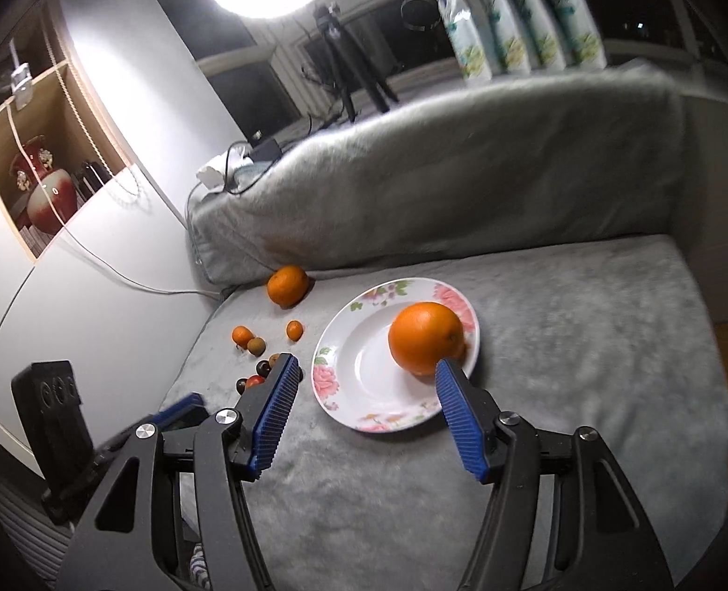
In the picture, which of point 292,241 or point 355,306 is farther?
point 292,241

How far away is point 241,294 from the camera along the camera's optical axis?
0.588 metres

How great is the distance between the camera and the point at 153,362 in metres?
0.467

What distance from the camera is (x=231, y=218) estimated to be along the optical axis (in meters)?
0.466

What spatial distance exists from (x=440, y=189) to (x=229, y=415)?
0.995 ft

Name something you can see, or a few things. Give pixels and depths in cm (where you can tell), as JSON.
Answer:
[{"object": "white floral plate", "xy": [358, 367], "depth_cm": 31.4}, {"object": "white wall", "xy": [105, 283]}, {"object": "large orange", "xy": [426, 337], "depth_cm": 22.7}]

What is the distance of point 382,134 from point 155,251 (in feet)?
1.691

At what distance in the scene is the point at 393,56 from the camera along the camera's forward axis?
785mm

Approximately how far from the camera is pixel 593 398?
0.561 ft

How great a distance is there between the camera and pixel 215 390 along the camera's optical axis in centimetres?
41.0

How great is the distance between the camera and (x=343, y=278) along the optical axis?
1.503ft

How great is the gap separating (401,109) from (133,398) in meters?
0.670

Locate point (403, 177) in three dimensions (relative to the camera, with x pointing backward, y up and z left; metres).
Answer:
(-0.305, 0.133, -0.045)

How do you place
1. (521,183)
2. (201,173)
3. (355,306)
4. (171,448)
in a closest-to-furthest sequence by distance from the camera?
(171,448)
(521,183)
(355,306)
(201,173)

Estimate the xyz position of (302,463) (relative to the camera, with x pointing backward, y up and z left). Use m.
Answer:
(-0.259, -0.175, 0.063)

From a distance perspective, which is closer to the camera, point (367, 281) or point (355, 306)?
point (355, 306)

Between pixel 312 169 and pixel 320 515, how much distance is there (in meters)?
0.386

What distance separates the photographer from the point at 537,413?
193mm
